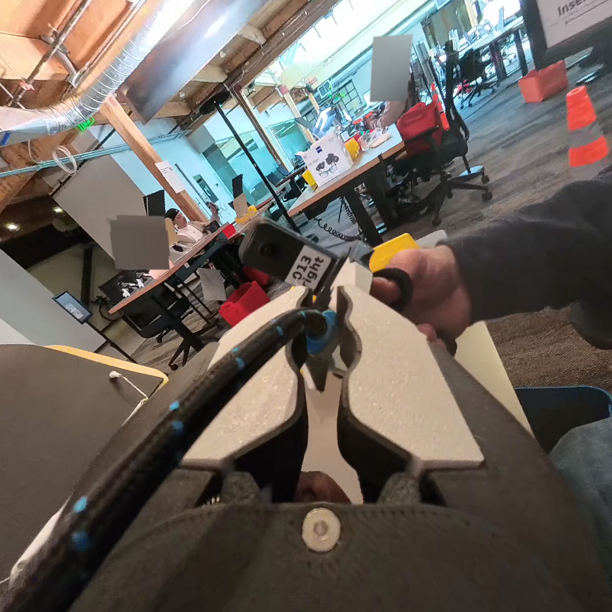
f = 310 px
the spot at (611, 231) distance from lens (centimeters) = 22.7
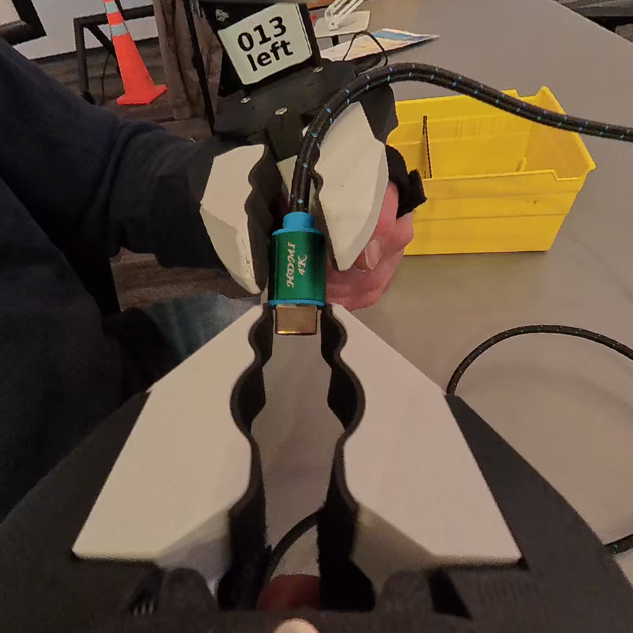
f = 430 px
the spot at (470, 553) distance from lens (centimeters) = 6.2
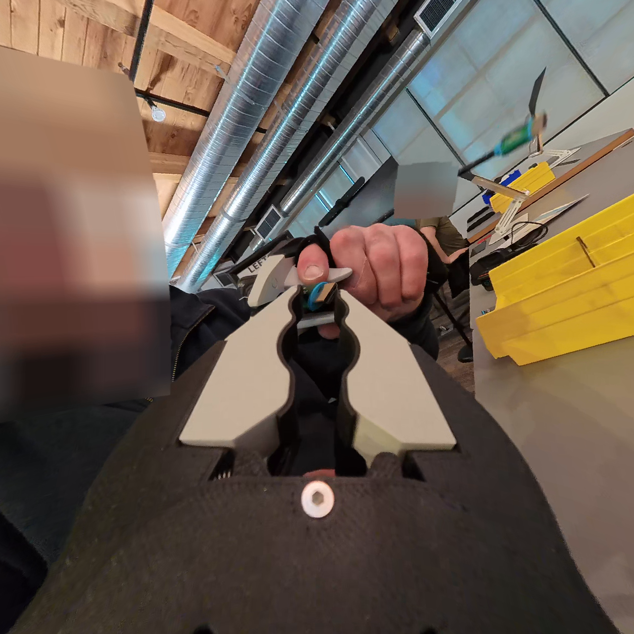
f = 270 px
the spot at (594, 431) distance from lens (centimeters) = 25.9
